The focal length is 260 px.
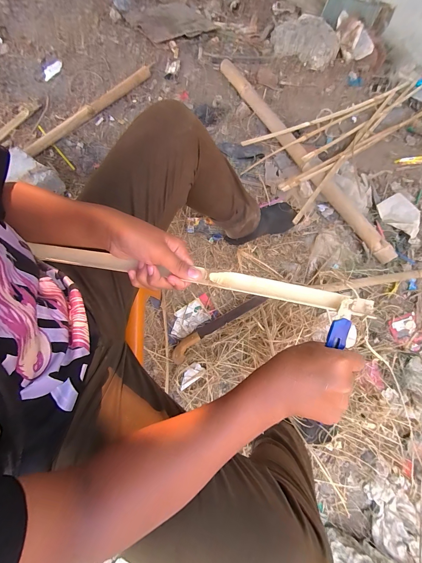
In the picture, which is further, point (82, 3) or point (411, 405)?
point (82, 3)

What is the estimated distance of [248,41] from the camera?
1116 mm

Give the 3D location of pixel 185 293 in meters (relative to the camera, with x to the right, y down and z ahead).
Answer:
(-0.077, 0.035, 0.768)

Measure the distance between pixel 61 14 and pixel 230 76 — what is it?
0.769 meters

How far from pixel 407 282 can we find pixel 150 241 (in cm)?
82.7

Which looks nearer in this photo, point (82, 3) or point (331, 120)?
point (331, 120)

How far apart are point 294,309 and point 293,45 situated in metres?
1.084

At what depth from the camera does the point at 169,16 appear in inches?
43.86

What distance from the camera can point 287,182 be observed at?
79.3 centimetres

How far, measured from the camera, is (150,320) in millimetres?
743

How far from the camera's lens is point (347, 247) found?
2.684ft

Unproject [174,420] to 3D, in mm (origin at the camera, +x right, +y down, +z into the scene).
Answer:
(-40, 155, 288)

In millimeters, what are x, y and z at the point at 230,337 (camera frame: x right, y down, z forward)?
(56, 158, 726)

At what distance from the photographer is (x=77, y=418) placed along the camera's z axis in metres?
0.331

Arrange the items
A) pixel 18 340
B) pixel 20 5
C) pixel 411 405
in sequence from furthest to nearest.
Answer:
pixel 20 5 → pixel 411 405 → pixel 18 340

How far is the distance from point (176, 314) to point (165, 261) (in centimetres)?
43.9

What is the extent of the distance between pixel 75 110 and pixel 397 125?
1208 millimetres

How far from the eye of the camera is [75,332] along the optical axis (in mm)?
326

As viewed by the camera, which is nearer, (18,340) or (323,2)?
(18,340)

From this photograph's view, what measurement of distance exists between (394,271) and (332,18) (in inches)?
46.52

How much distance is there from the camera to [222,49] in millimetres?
1092

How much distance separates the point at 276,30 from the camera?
1.117 m

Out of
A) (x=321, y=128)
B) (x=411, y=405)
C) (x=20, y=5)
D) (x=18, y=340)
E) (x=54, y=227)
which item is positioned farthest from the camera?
(x=20, y=5)
